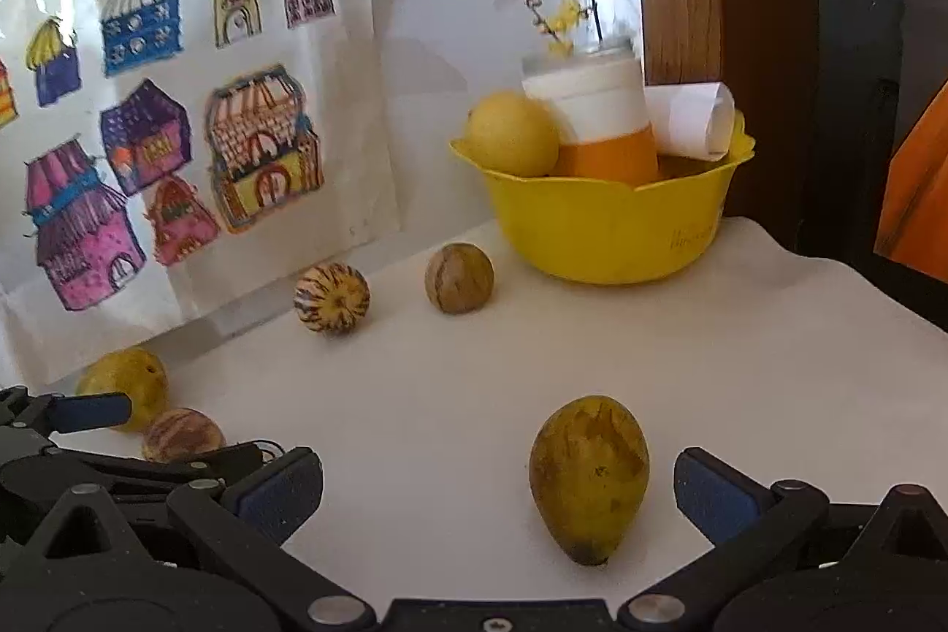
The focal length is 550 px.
Could you figure out which of the mango at <589, 477> and the yellow bowl at <609, 234> is farther away? -> the yellow bowl
If you measured straight from the lemon at <512, 134> to the mango at <589, 477> with a ruler, what would you get (centimeters)? A rough figure will do. Spell it out. -> twenty centimetres
Depth estimate for the white table at <748, 373>, please. (in centimeters) A rough figure will do. Spell it out. -> thirty centimetres
Would the mango at <589, 477> make it through a 9.9 centimetres-wide passage? -> yes
